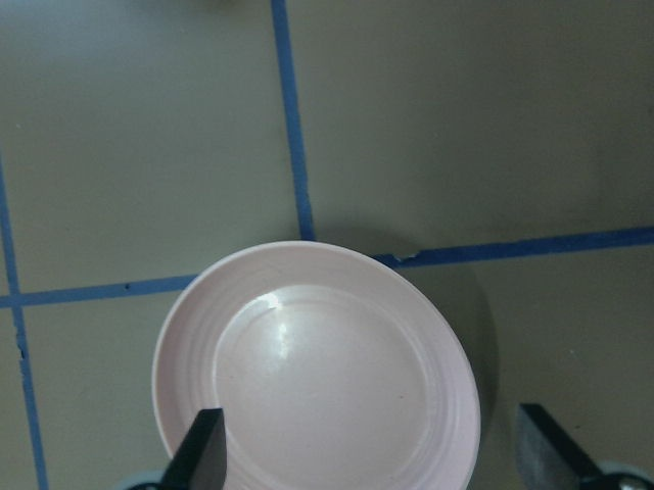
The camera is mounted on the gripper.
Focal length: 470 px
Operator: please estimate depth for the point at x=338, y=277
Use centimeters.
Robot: 29.5
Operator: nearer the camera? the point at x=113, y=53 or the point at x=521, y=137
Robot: point at x=521, y=137
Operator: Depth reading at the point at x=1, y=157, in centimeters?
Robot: 36.8
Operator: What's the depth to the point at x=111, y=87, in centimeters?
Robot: 34.3
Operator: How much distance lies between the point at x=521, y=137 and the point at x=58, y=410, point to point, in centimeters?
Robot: 39.0
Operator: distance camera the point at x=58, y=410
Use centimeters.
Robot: 37.0
